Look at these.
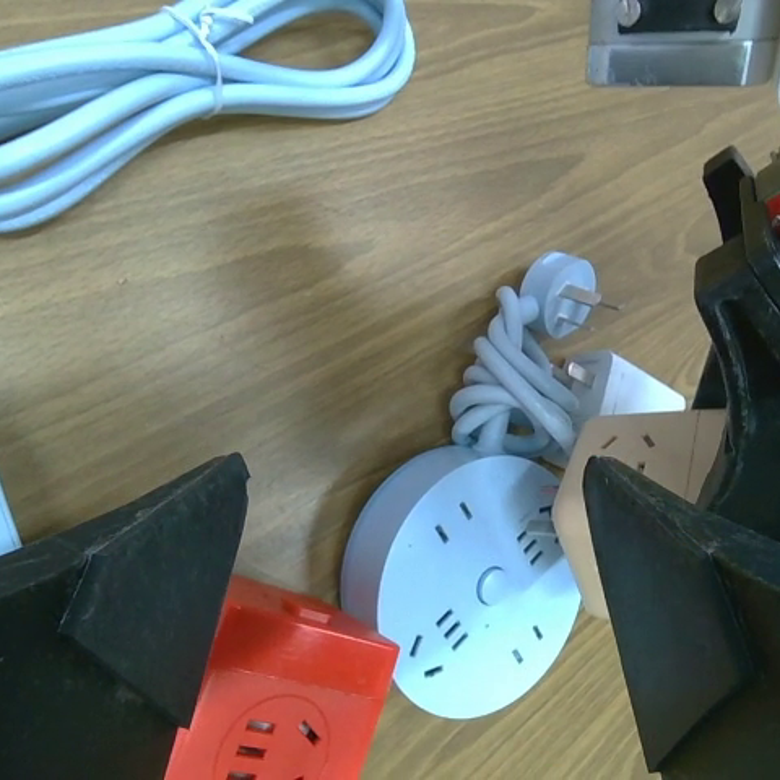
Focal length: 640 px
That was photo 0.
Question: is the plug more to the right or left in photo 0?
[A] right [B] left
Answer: A

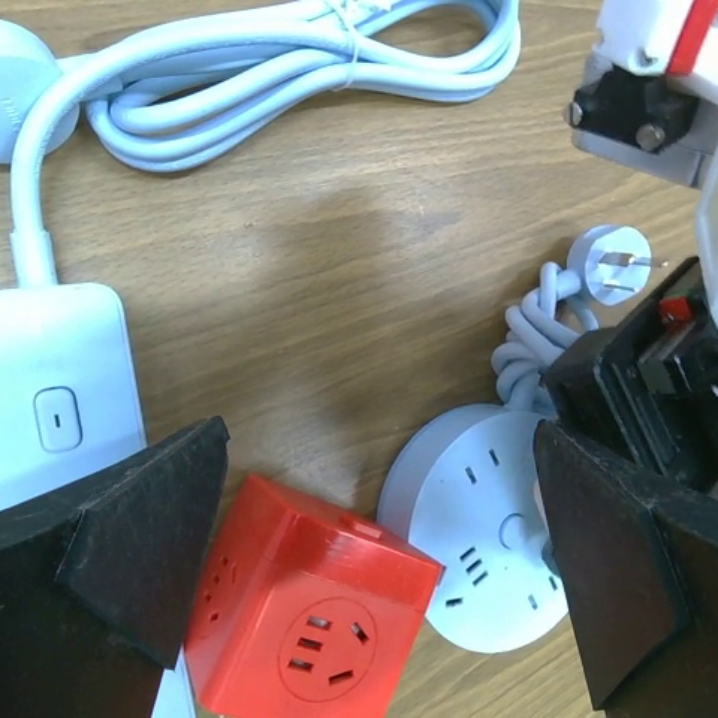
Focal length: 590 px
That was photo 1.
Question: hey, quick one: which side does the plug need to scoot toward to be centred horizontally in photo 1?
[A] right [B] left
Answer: B

